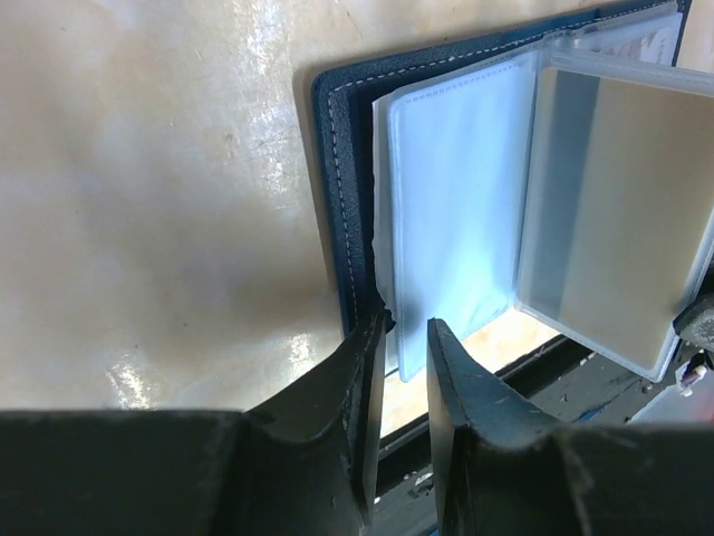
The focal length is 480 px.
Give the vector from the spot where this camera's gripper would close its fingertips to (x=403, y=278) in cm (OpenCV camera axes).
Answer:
(-0.1, -1.6, -1.2)

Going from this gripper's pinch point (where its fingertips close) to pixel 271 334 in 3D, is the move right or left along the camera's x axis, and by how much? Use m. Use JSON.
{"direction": "left", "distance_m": 0.037}

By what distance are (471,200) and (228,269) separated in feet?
0.234

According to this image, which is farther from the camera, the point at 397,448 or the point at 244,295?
the point at 397,448

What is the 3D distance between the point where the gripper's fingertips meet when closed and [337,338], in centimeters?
2.0

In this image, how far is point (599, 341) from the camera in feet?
0.507

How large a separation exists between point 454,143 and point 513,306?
0.085 metres

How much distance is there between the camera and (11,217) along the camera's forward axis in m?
0.091

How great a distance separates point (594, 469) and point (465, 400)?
4.9cm

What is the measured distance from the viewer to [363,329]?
129 millimetres

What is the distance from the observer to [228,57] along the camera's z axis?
9.7 centimetres

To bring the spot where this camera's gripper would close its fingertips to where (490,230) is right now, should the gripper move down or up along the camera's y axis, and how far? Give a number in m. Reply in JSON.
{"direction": "up", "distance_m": 0.031}

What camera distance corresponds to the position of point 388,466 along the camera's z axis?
0.211m

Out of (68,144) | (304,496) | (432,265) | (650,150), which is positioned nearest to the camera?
(304,496)

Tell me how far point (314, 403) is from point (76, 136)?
0.208ft

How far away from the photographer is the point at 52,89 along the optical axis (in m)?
0.085

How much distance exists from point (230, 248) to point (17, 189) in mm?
41

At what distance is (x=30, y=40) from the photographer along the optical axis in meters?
0.081

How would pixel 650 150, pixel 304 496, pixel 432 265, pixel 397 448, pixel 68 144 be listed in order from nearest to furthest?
pixel 304 496 < pixel 68 144 < pixel 650 150 < pixel 432 265 < pixel 397 448

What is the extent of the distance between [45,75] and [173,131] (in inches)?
0.85

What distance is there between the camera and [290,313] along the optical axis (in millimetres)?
135

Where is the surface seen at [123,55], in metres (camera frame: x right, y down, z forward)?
(-0.041, -0.037, 0.088)

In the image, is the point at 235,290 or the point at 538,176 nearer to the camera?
the point at 235,290

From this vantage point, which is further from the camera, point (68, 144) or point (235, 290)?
point (235, 290)

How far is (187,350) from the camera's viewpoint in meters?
0.123

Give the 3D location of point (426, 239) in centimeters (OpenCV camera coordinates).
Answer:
(2.0, -0.8, 13.6)

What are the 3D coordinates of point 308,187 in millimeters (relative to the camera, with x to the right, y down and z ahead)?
(-12, -20, 120)
